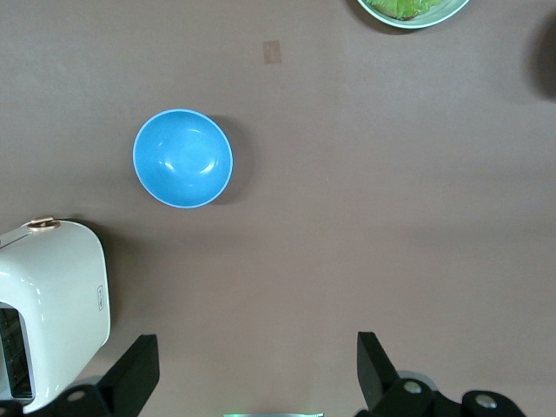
- Which sits closer to the camera, point (266,111) or point (169,383), in this frame? Answer in a sentence.
- Of point (266,111) and point (169,383), the lower depth value goes to point (266,111).
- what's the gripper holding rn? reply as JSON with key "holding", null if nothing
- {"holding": null}
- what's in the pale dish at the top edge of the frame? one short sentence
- Something leafy and bright green, like lettuce, is in the pale dish.
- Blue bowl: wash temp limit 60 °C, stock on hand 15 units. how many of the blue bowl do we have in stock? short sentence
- We have 15 units of the blue bowl in stock.
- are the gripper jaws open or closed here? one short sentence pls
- The gripper is open.
